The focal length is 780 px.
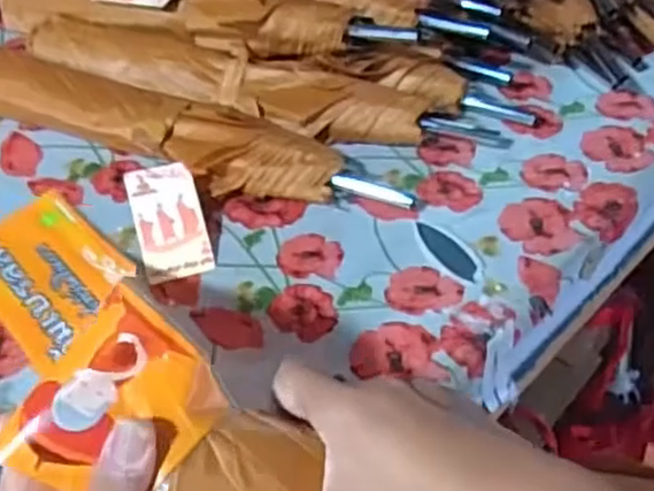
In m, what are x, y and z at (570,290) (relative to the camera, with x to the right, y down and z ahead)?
(0.152, 0.028, 0.480)

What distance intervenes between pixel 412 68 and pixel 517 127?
8.5 cm

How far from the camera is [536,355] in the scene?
48.0 cm

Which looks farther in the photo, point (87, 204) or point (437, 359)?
point (87, 204)

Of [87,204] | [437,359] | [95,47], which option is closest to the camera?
[437,359]

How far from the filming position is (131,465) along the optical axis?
26.8 centimetres

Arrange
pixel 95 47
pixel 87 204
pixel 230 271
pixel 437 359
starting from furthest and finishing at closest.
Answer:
pixel 95 47, pixel 87 204, pixel 230 271, pixel 437 359

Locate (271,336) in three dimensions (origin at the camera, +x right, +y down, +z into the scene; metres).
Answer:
(-0.030, 0.050, 0.432)

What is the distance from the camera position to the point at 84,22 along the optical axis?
58.1 centimetres

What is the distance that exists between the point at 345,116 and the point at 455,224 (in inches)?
4.29

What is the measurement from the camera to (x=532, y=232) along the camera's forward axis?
1.547 feet

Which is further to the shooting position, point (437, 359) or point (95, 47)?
point (95, 47)

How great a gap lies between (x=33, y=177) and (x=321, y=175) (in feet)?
0.666

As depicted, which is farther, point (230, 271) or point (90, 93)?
point (90, 93)

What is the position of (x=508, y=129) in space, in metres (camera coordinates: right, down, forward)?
(0.128, -0.082, 0.542)

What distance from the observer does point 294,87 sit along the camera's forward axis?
0.531 m

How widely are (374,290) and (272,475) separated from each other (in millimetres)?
183

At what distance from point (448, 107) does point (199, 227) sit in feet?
0.644

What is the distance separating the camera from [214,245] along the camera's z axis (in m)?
0.480

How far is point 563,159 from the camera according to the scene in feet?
1.693

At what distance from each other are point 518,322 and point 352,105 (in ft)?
0.614

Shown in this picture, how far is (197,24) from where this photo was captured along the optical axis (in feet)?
1.825

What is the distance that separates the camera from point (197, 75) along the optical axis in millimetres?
551
